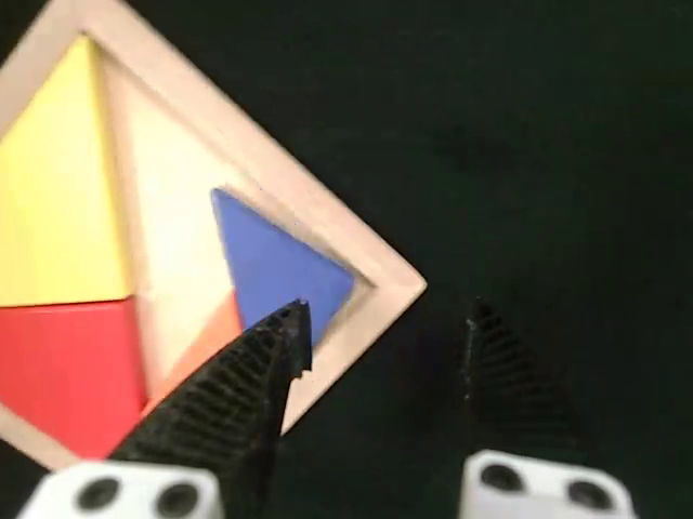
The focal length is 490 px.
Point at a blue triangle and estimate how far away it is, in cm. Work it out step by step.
Position in the image: (276, 265)
Edges: (238, 312), (288, 233)
Apparent span = √((288 - 238)² + (312 - 233)²) = 93 px
Actual span ≈ 2.8 cm
Distance from the camera = focal length · actual span / apparent span = 490 · 2.8 / 93 = 14.8 cm
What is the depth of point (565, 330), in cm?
16.1
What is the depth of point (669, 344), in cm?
16.5
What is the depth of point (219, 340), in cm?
14.8
